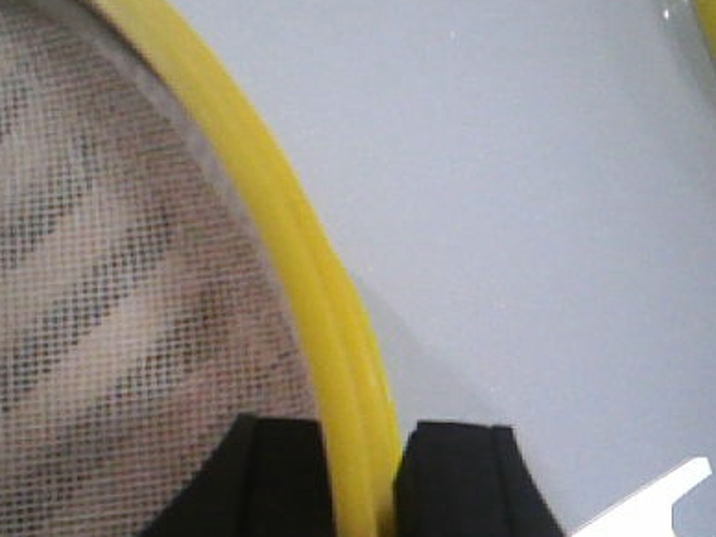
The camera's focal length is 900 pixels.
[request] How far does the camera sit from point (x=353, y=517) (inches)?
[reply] 3.9 in.
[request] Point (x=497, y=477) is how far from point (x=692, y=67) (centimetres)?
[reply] 20.0 cm.
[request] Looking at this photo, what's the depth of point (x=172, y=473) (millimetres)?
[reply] 143 mm.
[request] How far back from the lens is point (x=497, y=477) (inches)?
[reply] 4.0 in.
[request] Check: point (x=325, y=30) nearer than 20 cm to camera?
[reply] Nope.
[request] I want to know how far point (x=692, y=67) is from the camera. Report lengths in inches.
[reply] 10.4 in.
